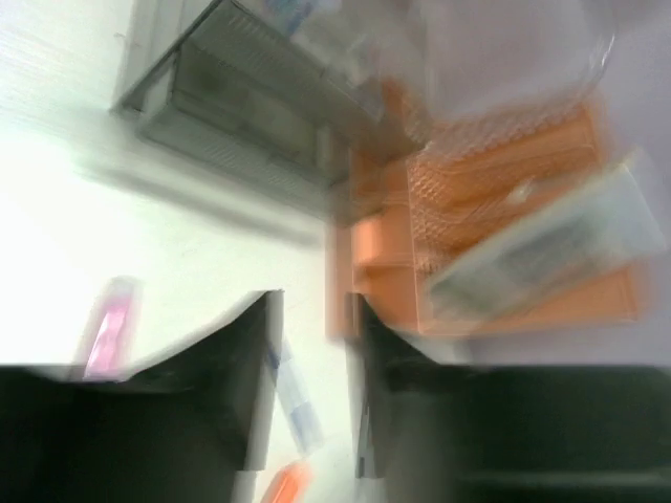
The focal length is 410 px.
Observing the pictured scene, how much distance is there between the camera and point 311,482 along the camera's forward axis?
421 mm

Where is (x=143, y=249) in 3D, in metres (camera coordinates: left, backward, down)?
(0.152, -0.339, -0.005)

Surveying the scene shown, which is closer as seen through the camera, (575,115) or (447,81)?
(575,115)

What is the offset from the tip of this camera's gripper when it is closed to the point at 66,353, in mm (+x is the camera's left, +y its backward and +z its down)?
(176, -134, 52)

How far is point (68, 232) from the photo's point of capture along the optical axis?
300 mm

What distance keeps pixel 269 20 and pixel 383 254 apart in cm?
32.4

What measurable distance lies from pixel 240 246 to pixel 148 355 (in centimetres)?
13.7

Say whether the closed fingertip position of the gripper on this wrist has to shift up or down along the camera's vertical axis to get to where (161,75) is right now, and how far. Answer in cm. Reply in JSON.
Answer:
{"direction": "up", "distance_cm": 14.2}

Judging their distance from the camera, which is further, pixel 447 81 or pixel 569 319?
pixel 447 81

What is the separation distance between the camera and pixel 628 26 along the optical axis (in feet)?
2.043

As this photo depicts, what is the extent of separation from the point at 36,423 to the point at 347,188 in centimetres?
47.4

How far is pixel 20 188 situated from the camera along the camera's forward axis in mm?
282

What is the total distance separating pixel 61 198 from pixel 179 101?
0.384 ft

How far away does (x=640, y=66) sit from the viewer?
620mm

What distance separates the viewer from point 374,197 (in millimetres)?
523

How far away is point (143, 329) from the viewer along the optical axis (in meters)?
0.325

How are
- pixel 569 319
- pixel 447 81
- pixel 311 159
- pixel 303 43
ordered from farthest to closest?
pixel 447 81 → pixel 569 319 → pixel 311 159 → pixel 303 43

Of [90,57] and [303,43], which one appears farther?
[90,57]

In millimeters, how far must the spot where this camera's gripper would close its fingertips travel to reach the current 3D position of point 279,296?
296

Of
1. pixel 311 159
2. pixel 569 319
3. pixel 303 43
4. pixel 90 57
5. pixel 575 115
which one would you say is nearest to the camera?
pixel 303 43

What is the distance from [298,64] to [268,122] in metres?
0.066

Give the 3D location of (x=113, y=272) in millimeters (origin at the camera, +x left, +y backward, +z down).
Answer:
(166, -317, 14)

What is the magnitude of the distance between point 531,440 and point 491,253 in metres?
0.462

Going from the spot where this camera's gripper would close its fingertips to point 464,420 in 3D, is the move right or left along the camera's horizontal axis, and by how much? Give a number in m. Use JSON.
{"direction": "right", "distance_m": 0.016}

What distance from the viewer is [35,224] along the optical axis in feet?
0.933

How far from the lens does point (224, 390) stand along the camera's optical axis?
7.3cm

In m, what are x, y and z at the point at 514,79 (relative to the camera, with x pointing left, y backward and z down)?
(-0.337, -0.736, -0.318)
